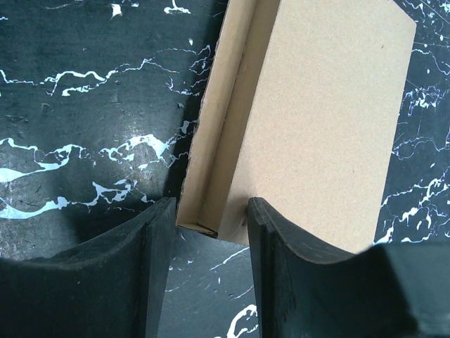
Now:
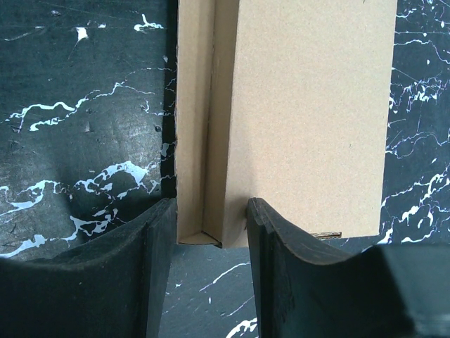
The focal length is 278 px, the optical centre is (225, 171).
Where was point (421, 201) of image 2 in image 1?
[420, 203]
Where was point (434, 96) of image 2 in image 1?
[434, 104]
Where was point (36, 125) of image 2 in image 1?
[68, 91]
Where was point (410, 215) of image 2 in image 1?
[410, 215]
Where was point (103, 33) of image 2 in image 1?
[135, 11]
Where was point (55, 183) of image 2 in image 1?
[81, 148]
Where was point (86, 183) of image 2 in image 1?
[109, 151]
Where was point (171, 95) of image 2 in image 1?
[194, 77]
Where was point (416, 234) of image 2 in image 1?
[415, 235]
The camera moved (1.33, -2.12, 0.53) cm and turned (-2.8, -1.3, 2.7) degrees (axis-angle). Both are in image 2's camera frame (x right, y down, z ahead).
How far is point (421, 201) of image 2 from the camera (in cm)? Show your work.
Match in image 1: (420, 203)
Lens distortion: small
Corrected for the turn = (420, 203) rotated by (2.8, 1.3, -2.7) degrees = (430, 180)
Disparity in y = 180 - 201 = -21 px
Pixels from centre = 180 - 171 = 9 px
Depth = (focal length * move down - pixels from centre * move ahead) / disparity = (278 * (-2.12) - 9 * 0.53) / (-21) = (-589.36 - 4.77) / (-21) = -594.13 / (-21) = 28.3 cm
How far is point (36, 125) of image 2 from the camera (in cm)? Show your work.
Match in image 1: (68, 91)
Lens distortion: small
Corrected for the turn = (68, 91) rotated by (2.8, 1.3, -2.7) degrees = (70, 85)
Disparity in y = 85 - 125 = -40 px
Pixels from centre = 85 - 171 = -86 px
Depth = (focal length * move down - pixels from centre * move ahead) / disparity = (278 * (-2.12) - (-86) * 0.53) / (-40) = (-589.36 - (-45.58)) / (-40) = -543.78 / (-40) = 13.6 cm
